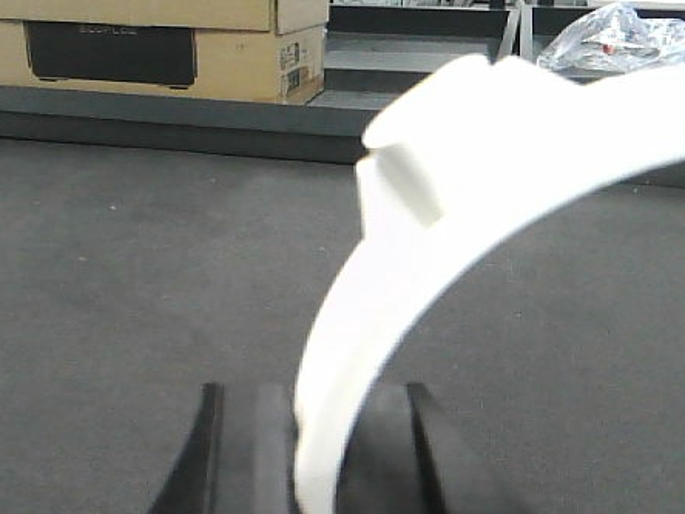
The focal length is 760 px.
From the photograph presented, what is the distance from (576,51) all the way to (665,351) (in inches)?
42.19

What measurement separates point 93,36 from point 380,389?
1001 mm

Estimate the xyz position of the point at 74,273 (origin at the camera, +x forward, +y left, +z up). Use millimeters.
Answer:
(765, 270, -17)

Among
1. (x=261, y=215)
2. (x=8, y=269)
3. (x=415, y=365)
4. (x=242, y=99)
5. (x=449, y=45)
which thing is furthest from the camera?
(x=449, y=45)

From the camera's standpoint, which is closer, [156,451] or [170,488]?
[170,488]

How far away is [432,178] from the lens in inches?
3.78

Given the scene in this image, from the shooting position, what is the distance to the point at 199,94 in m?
1.011

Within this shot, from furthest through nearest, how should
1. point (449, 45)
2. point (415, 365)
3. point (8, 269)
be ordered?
1. point (449, 45)
2. point (8, 269)
3. point (415, 365)

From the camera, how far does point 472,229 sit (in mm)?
88

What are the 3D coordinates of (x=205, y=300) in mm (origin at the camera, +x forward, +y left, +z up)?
(719, 129, -41)

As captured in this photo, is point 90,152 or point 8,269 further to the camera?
point 90,152

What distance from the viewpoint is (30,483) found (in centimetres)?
52.0

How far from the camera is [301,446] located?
9.5cm

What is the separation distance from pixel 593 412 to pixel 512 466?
90mm

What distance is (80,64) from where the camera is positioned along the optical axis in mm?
1024

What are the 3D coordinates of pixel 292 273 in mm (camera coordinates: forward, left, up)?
(758, 50, -17)

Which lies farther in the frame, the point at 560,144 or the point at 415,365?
the point at 415,365

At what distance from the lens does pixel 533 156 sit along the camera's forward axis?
8.9cm

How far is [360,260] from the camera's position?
4.04 inches

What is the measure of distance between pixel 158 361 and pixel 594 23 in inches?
50.91

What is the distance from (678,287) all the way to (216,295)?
43.0 centimetres

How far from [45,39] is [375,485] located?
1.059m

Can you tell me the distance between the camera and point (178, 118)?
3.298 feet
